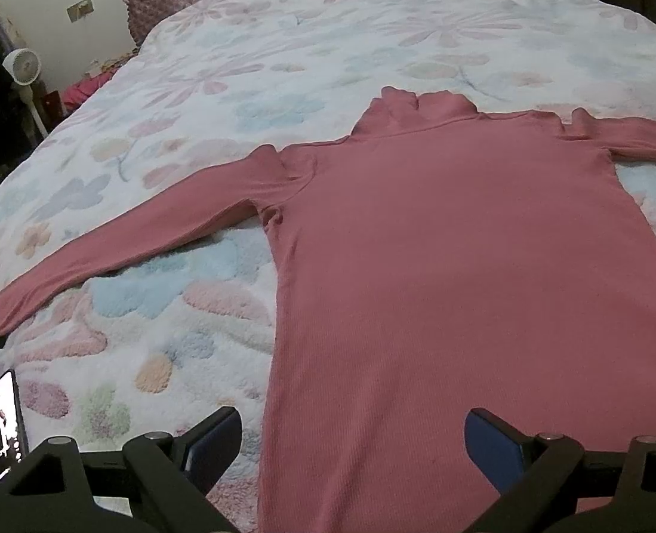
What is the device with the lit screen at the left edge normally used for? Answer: Calls, messages and apps
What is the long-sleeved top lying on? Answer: The top is lying on a bed.
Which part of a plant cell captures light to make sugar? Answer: The chloroplast
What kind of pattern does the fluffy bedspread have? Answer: Pastel flowers and leaves
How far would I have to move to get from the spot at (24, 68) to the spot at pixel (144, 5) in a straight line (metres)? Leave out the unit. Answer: 0.78
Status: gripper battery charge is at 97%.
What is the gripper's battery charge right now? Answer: The gripper's battery charge is 97%.
